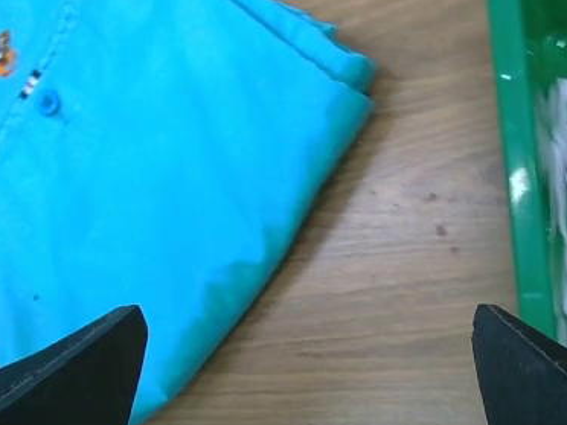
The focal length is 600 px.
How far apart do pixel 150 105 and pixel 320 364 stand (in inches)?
6.31

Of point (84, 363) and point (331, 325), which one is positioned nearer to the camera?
point (84, 363)

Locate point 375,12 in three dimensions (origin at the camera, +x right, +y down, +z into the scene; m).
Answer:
(0.046, -0.098, 0.297)

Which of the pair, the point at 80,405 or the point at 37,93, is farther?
the point at 37,93

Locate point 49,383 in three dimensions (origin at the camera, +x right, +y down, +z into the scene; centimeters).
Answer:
(-3.9, 2.9, 10.2)

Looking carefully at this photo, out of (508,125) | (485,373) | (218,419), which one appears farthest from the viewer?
(218,419)

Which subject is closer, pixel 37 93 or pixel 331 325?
pixel 331 325

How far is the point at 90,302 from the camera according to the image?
331 millimetres

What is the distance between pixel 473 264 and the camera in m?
0.27

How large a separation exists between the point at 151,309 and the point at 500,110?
0.20 meters

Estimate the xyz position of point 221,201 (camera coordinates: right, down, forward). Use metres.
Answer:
(-0.030, -0.005, 0.296)

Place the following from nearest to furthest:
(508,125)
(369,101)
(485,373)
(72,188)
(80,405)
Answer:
(80,405) → (485,373) → (508,125) → (369,101) → (72,188)

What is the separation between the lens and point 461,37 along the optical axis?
0.905 ft

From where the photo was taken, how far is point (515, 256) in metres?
0.20

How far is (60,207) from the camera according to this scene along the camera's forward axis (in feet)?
1.15

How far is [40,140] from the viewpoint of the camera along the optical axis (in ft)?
1.19

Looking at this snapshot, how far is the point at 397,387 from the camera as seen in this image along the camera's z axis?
0.910 feet

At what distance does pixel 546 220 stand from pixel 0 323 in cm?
29.9

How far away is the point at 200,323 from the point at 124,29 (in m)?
0.16

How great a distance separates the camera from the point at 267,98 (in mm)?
282

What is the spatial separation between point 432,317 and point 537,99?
0.11m

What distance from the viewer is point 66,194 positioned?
13.79 inches
